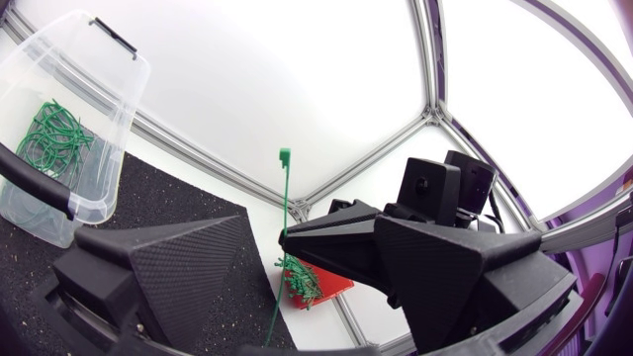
[request] Estimate depth: point (199,16). [inches] No need to be exact. Answer in a sentence.
[reply] The z-distance from the camera to point (199,16) is 13 in.
[request] Estimate depth: point (400,180). [inches] No need to be exact. Answer in a sentence.
[reply] The z-distance from the camera to point (400,180) is 33 in.
[request] Estimate depth: point (192,213). [inches] No need to be exact. Answer in a sentence.
[reply] The z-distance from the camera to point (192,213) is 17 in.
